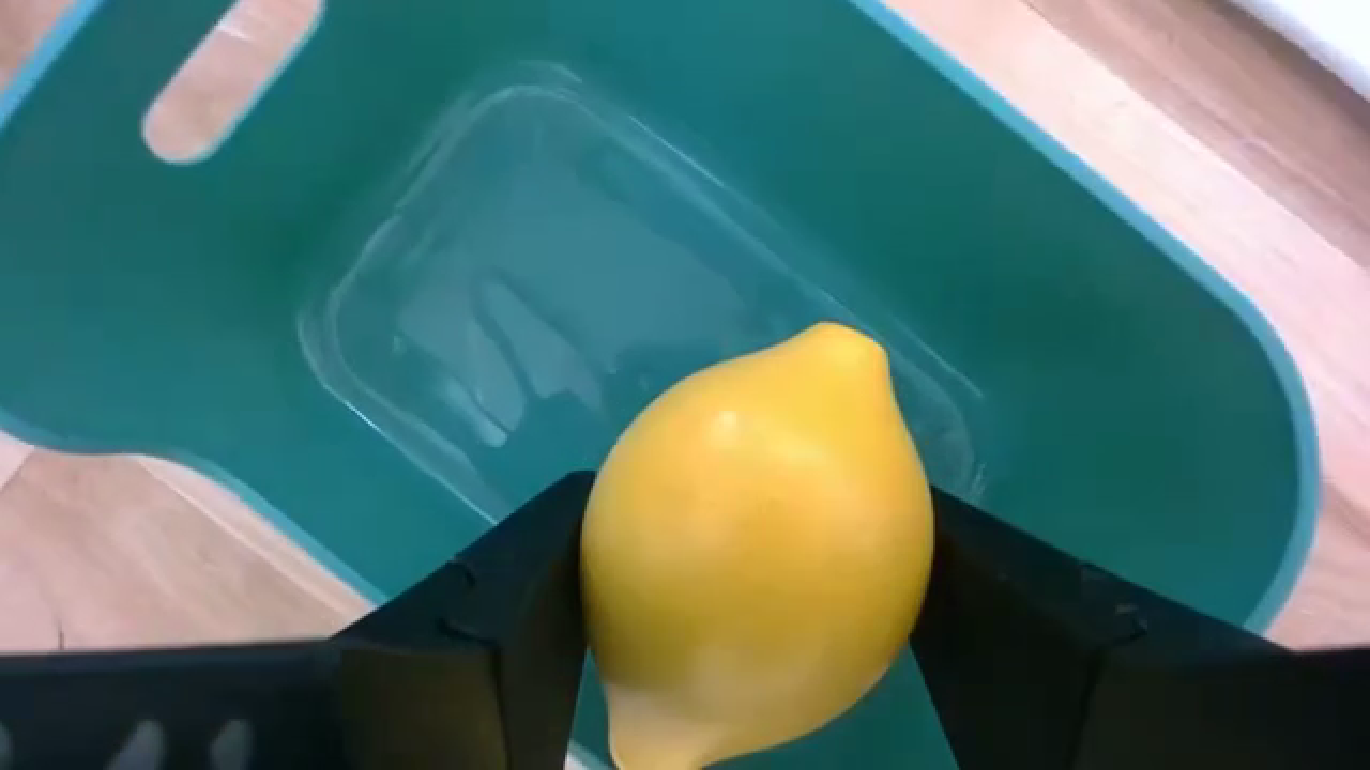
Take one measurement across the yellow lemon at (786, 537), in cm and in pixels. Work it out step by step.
Real size ≈ 3.9 cm
Opposite edges: (585, 595), (927, 497)
Apparent size = √((927 - 585)² + (595 - 497)²) = 356 px
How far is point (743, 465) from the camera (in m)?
0.067
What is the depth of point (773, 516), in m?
0.065
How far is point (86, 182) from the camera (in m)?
0.086
